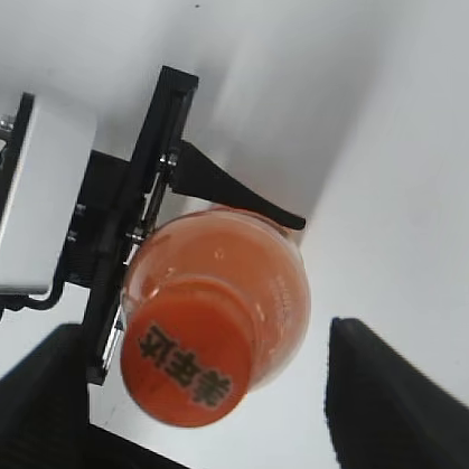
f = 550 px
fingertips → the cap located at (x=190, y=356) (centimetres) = 0.6
